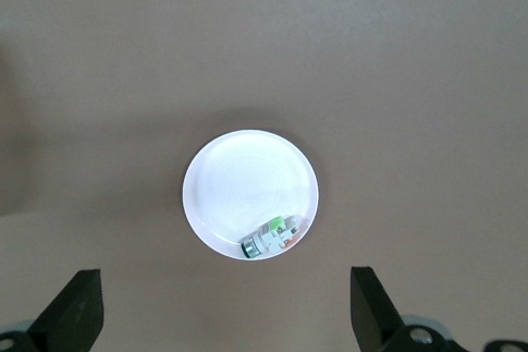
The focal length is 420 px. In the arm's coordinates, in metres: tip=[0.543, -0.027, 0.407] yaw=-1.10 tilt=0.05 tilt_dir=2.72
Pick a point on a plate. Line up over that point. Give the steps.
Plate: at (249, 178)
Spot straight below the gripper: (255, 122)
Gap right in the image: about -0.008 m
Gap up in the image: about -0.078 m
Image right, in the arm's axes = (cos(yaw), sin(yaw)) = (cos(-1.10), sin(-1.10)) = (0.454, -0.891)
Image up, in the arm's axes = (-sin(yaw), cos(yaw)) = (0.891, 0.454)
Move = gap right * image right + gap up * image up = -0.008 * (0.454, -0.891) + (-0.078) * (0.891, 0.454) = (-0.073, -0.028) m
Goal = tip + move = (0.543, -0.027) + (-0.073, -0.028) = (0.470, -0.055) m
Length of the move = sqrt((-0.073)^2 + (-0.028)^2) = 0.078 m
Already lined up (within 0.02 m)? 0.078 >= 0.02, so no
